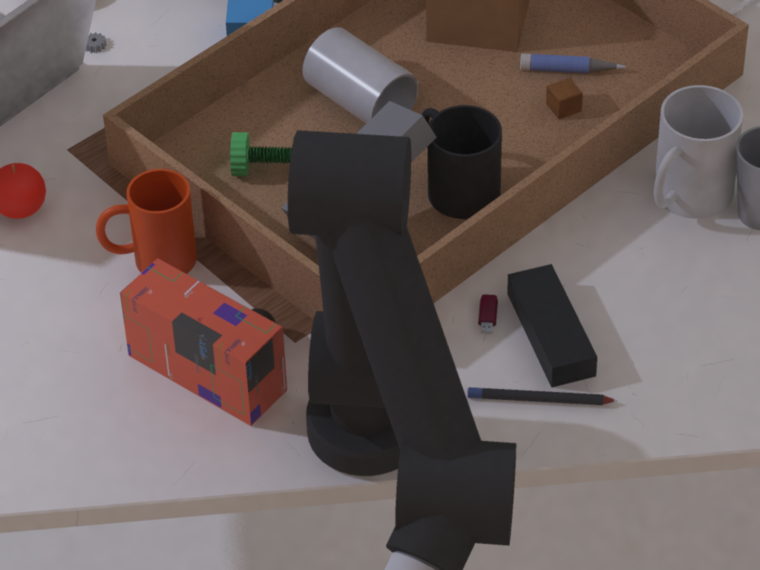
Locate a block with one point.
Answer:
[564, 98]

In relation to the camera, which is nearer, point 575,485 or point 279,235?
point 279,235

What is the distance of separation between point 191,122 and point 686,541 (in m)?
1.069

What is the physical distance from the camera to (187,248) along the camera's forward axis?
2615 mm

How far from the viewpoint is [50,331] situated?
258.7 centimetres

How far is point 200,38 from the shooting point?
9.504 ft

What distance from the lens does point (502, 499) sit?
6.941 ft

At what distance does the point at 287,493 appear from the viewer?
8.005ft

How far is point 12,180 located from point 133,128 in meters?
0.140

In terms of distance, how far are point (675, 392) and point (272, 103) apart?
601 mm

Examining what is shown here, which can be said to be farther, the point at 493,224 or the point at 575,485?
the point at 575,485

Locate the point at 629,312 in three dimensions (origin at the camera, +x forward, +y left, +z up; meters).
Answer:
(2.590, -0.258, -0.029)

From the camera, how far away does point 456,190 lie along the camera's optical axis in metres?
2.652

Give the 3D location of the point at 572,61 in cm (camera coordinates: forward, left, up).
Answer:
(282.5, -21.7, 25.3)

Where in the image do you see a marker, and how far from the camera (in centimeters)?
(564, 64), 282.6 centimeters

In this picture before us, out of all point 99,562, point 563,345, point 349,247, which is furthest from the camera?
point 99,562

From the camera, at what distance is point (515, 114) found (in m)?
2.793

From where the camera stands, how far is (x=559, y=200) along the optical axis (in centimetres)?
268.2

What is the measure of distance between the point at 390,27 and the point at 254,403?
606 mm
